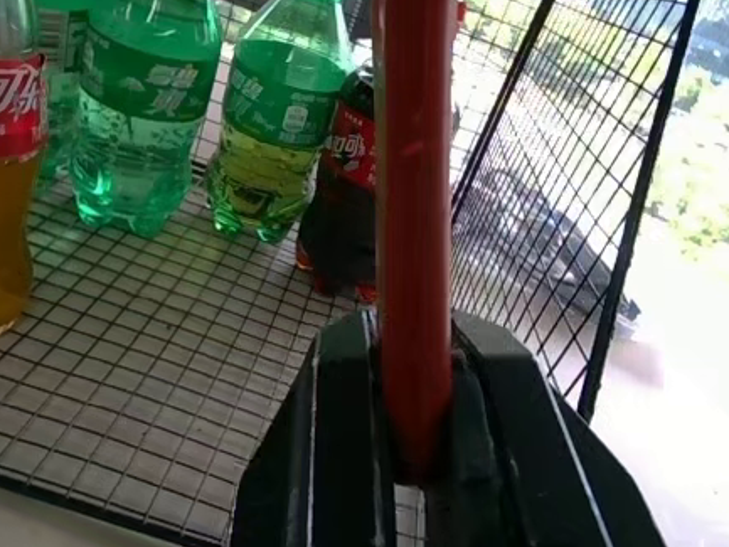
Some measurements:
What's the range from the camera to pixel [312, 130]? 333 millimetres
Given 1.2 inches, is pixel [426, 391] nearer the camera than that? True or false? false
